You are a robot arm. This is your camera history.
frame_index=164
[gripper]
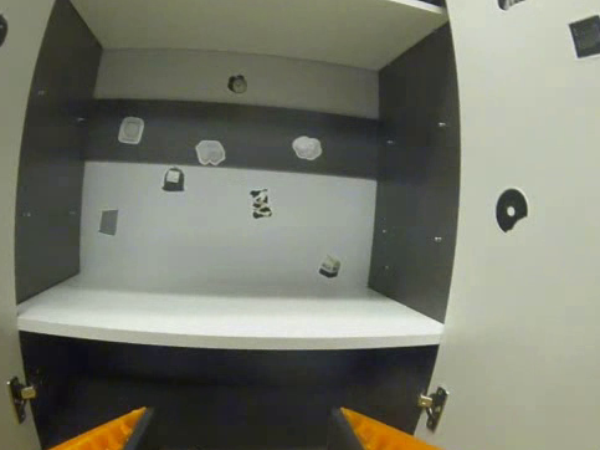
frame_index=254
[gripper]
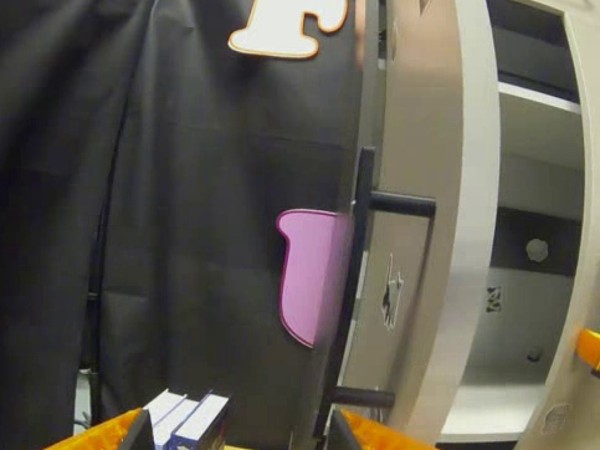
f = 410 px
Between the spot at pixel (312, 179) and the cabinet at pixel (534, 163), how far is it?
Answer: 17.2 in
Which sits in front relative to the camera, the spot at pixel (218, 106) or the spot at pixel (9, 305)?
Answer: The spot at pixel (9, 305)
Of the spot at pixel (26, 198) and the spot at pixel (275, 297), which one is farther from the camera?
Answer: The spot at pixel (275, 297)
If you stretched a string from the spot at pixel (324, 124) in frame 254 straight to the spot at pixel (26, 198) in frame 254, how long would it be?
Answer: 21.2 in
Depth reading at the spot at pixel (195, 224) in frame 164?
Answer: 24.6 in
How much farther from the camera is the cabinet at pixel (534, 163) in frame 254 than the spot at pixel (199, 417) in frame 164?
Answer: 7.1 in
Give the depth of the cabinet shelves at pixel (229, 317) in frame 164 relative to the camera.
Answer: 16.7 in
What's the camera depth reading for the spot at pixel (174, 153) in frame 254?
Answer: 28.4 in
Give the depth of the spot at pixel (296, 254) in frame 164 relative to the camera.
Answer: 26.4 in
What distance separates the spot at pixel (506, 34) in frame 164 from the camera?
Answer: 12.4 in
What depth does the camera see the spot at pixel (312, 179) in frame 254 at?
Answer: 28.9 in
